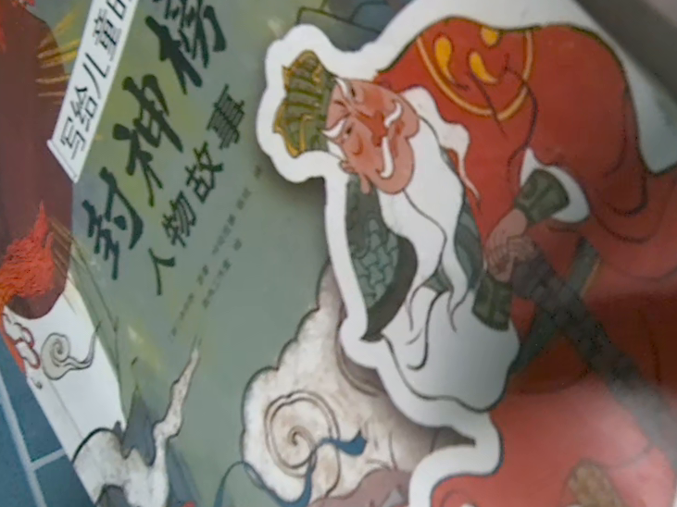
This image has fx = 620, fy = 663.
<question>which is deeper point (70, 184) or point (638, 213)</question>
<answer>point (70, 184)</answer>
<question>Work out how far point (521, 280) is from the camera's viewpoint.</question>
<answer>9.0 cm</answer>
<question>point (496, 403) vs point (613, 30), which is further away</question>
<answer>point (496, 403)</answer>
<question>How much is the distance from point (496, 403) to point (507, 129)?</question>
<answer>4.1 cm</answer>
<question>What distance separates point (542, 391) from the camera?</question>
<answer>9.2 cm</answer>
